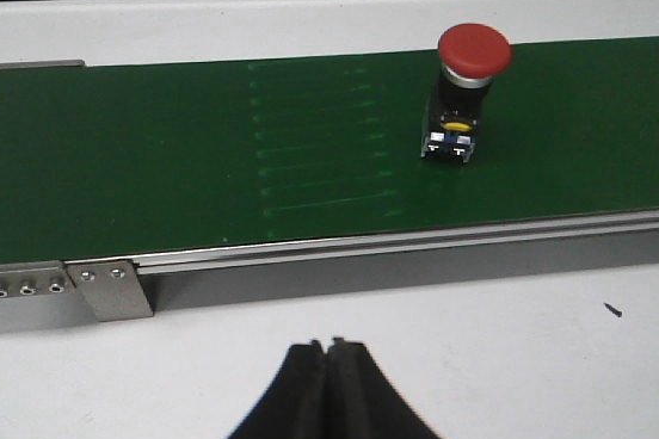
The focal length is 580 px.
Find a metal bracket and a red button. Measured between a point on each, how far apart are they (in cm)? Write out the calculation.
Metal bracket: pixel (108, 285), depth ≈ 33.1 cm
Red button: pixel (474, 50), depth ≈ 30.5 cm
Gap in the image plane ≈ 23.5 cm
Depth gap = 33.1 - 30.5 = 2.6 cm
Distance = √(gap in the image plane² + depth gap²) = √(23.5² + 2.6²) = 23.6 cm
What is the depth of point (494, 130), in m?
0.374
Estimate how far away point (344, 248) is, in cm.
33.4
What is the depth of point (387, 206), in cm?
33.9
